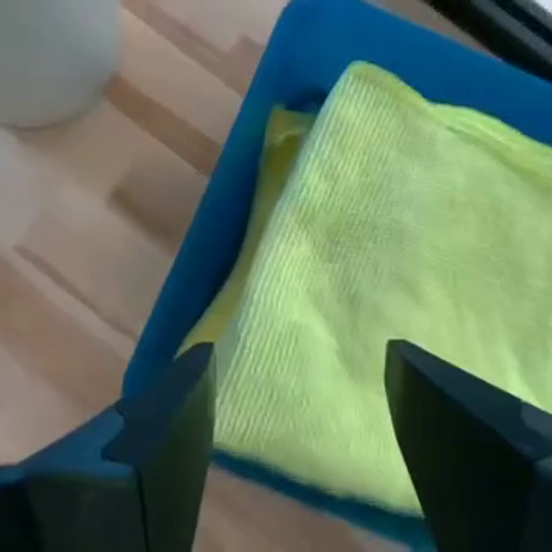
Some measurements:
(1) To reach the lime-green towel seen at (433,262), does the blue basket seen at (209,243) need to go left or right, judging by the image?
Solution: right
(2) If the gripper moves 6.9 inches straight forward, do its fingertips overshoot the position level with the blue basket seen at (209,243)?
Solution: yes
